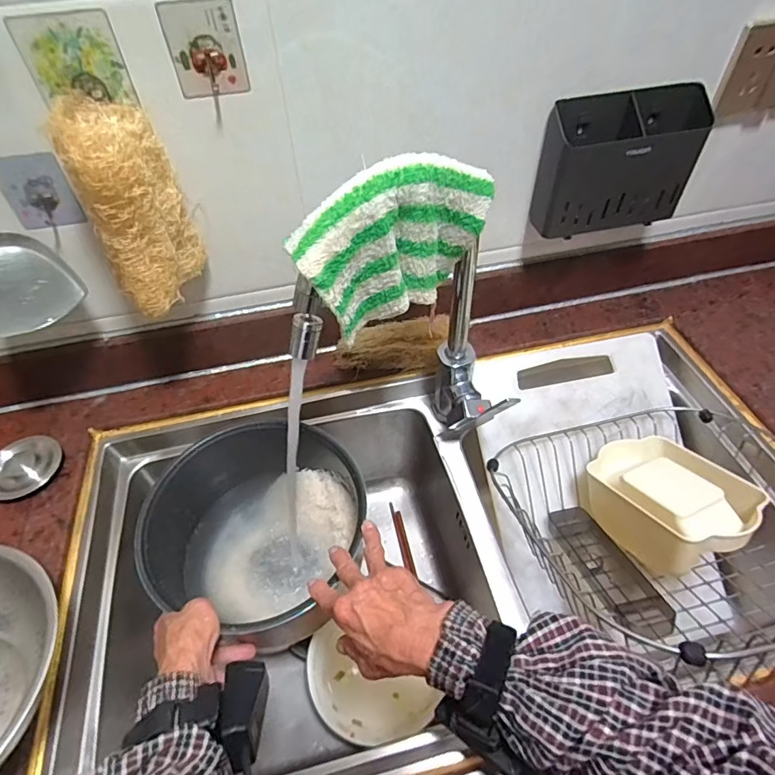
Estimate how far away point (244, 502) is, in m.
0.500
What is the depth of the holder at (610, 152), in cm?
58.9
